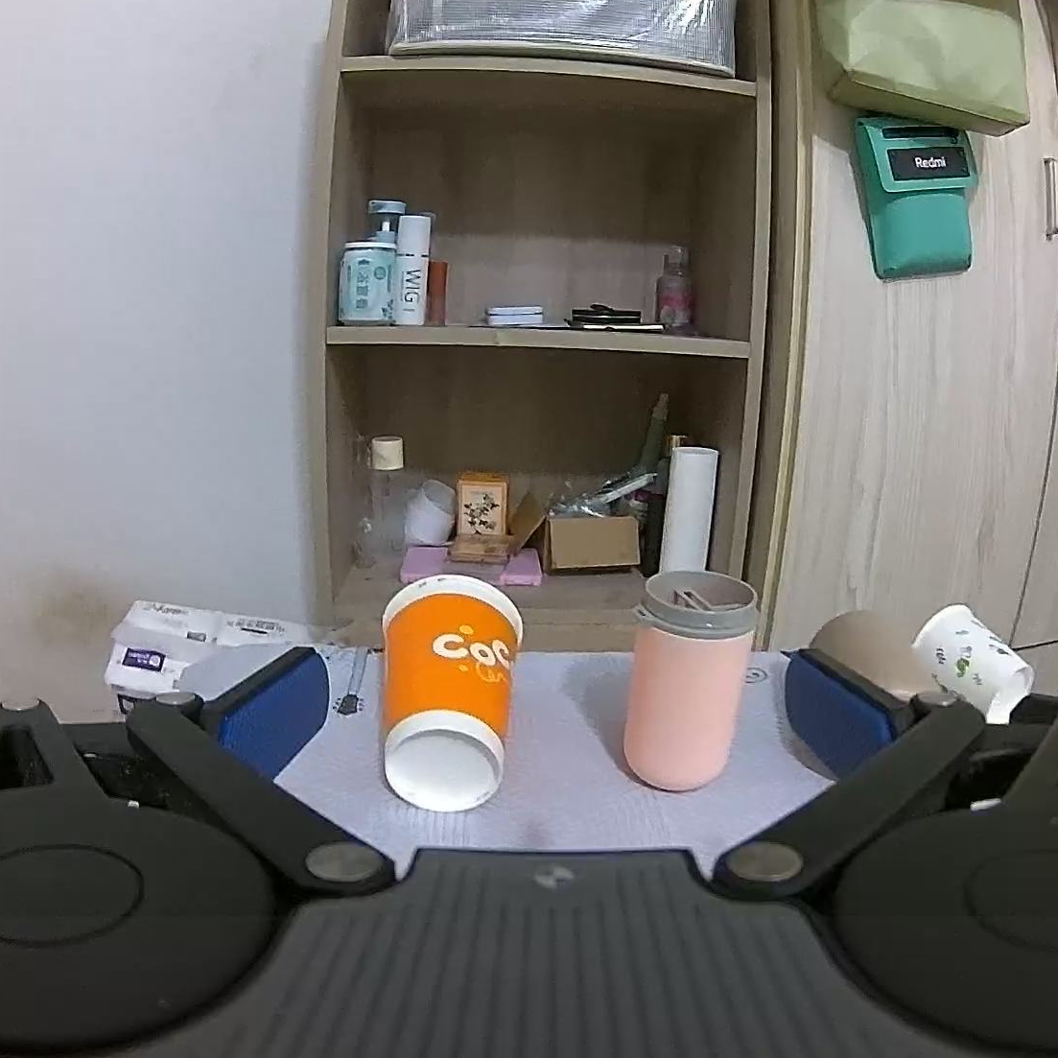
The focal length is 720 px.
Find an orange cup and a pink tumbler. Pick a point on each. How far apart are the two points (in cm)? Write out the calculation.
Orange cup: at (450, 688), depth ≈ 34.6 cm
Pink tumbler: at (690, 678), depth ≈ 33.5 cm
Offset across the image ≈ 11.8 cm
Depth offset = 34.6 - 33.5 = 1.1 cm
Total distance = sqrt(offset across the image^2 + depth offset^2) = sqrt(11.8^2 + 1.1^2) = 11.9 cm
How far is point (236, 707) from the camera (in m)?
0.105
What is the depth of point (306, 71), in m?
0.926
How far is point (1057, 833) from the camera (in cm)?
5.3
